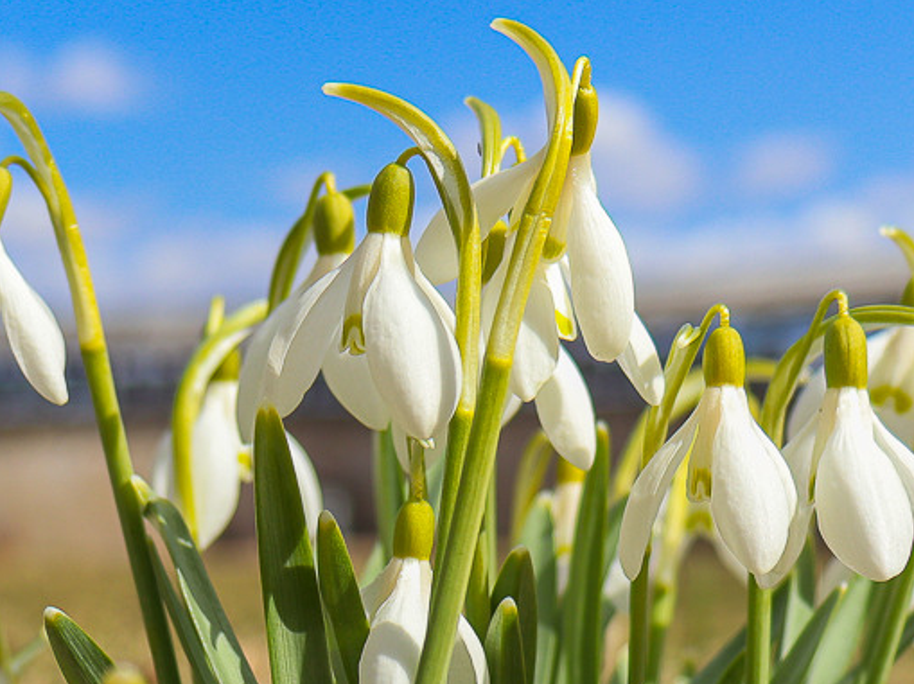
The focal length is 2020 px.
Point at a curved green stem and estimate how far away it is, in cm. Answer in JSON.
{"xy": [442, 609], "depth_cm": 24.5}
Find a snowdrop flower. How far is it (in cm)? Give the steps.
Location: (568, 248)
Opposite edges: (518, 162), (654, 392)
Size in the image = √((654 − 518)² + (392 − 162)²) = 267 px
Physical size ≈ 3.3 cm
Depth = focal length × physical size / size in the image = 2020 × 3.3 / 267 = 25.0 cm
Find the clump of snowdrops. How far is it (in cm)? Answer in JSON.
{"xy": [482, 625], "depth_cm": 28.6}
